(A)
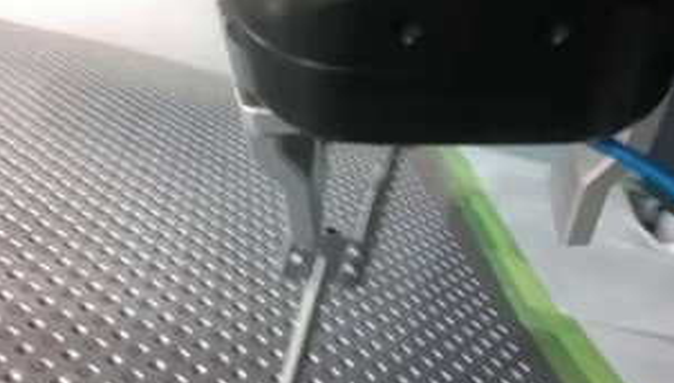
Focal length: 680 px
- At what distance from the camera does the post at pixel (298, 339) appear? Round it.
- 26cm
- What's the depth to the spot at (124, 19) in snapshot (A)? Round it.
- 109cm
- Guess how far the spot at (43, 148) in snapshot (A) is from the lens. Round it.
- 53cm
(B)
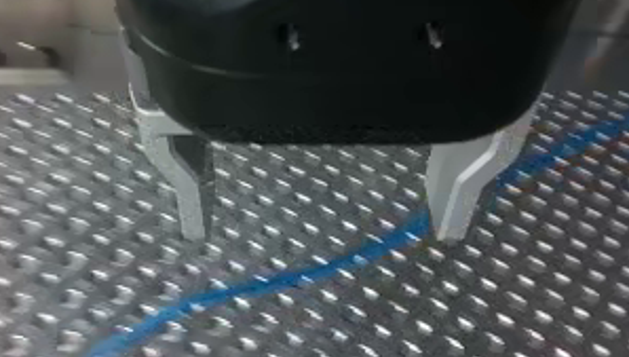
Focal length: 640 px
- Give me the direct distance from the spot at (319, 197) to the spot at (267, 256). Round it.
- 5cm
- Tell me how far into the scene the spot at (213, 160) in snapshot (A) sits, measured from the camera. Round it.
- 60cm
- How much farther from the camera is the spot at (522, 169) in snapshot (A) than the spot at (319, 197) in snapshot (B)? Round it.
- 52cm
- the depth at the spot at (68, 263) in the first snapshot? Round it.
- 41cm
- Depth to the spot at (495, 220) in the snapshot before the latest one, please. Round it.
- 65cm
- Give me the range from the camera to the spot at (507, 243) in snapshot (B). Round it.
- 33cm
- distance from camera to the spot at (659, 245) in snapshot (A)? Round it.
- 79cm
